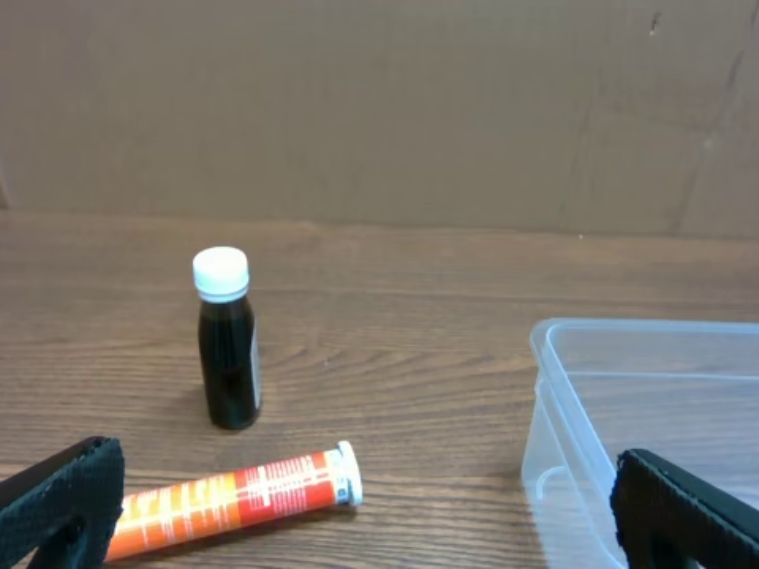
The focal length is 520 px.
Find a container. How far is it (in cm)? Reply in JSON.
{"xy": [739, 397], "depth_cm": 29.4}
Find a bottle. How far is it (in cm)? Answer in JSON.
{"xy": [230, 353], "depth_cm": 29.7}
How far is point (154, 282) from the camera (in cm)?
48.2
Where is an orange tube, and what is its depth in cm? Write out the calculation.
Location: (192, 511)
Edge pixels: (223, 475), (235, 529)
Size in pixels = sqrt((235 - 223)^2 + (529 - 475)^2) = 55 px
Actual size: about 2.6 cm
Distance from the camera = focal length * actual size / size in pixels = 520 * 2.6 / 55 = 24.6 cm
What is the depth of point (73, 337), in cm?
40.3
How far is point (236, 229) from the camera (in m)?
0.594
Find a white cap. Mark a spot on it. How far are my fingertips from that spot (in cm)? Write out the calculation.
Where the fingertips would meet: at (363, 468), depth: about 9.5 cm
White cap: at (219, 261), depth: about 28.5 cm
Ahead = object depth - fingertip depth = 28.5 - 9.5 = 19.0 cm
Right of the fingertips: about -8.2 cm
Down from the fingertips: about -4.8 cm
Straight-line distance = sqrt(ahead^2 + right^2 + down^2) = sqrt(19.0^2 + (-8.2)^2 + (-4.8)^2) = 21.2 cm
